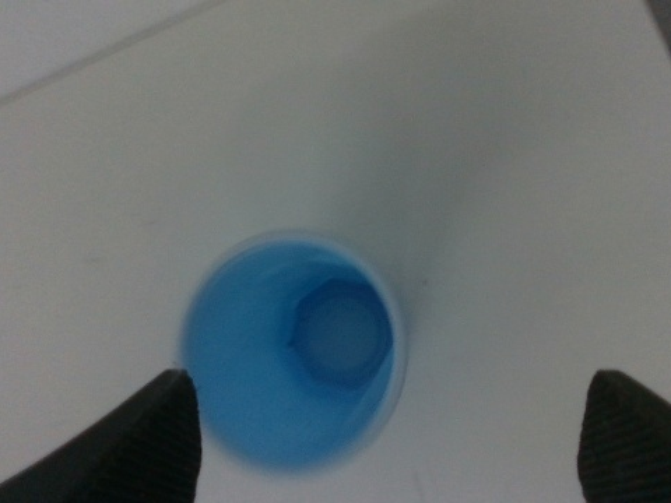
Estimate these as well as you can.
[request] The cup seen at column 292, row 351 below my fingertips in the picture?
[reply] no
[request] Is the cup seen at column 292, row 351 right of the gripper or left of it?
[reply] left
